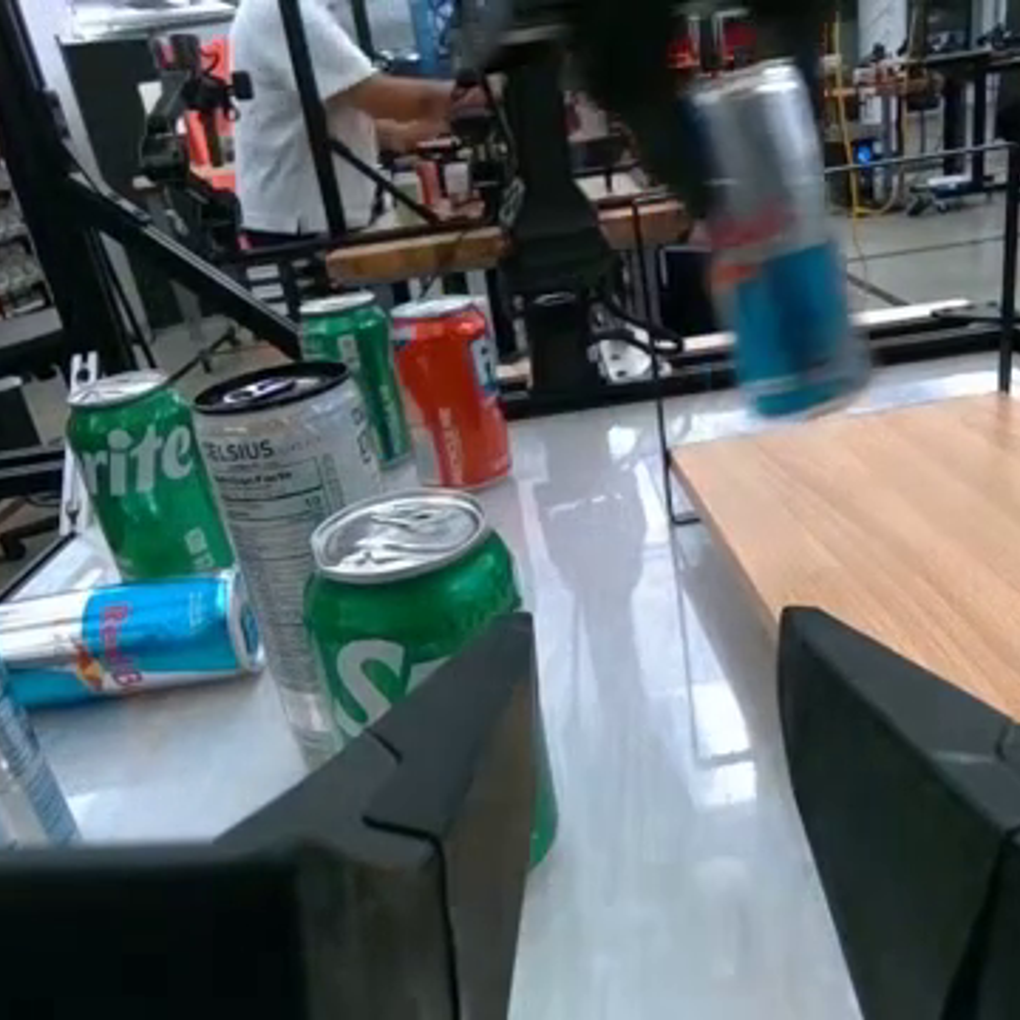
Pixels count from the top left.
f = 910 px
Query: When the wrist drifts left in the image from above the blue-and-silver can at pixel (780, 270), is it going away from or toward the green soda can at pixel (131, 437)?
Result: toward
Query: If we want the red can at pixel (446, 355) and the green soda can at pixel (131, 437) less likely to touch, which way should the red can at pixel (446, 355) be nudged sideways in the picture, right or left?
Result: right
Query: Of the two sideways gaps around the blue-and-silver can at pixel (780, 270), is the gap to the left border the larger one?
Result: yes
